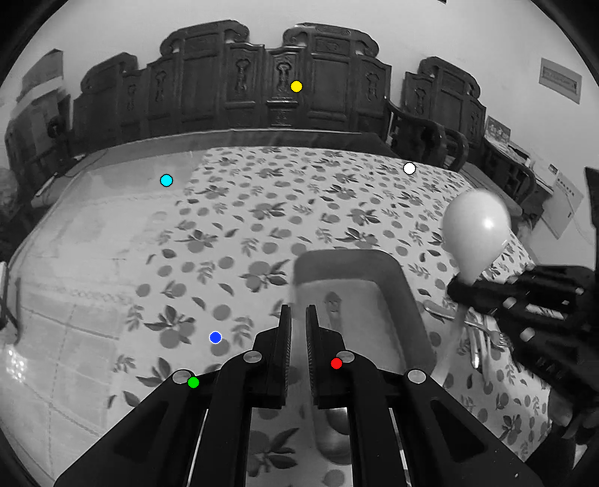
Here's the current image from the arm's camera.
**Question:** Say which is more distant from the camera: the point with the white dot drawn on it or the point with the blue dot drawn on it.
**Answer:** the point with the white dot drawn on it

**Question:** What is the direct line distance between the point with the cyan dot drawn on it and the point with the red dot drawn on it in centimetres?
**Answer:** 52.7 centimetres

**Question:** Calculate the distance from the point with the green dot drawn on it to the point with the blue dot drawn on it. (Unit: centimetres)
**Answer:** 17.6 centimetres

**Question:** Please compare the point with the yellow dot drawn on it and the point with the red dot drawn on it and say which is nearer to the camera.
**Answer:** the point with the red dot drawn on it

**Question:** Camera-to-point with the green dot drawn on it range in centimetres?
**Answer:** 6.4 centimetres

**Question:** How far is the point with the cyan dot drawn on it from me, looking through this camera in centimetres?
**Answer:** 44.4 centimetres

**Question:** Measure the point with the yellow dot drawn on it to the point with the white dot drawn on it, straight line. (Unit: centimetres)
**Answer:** 81.4 centimetres

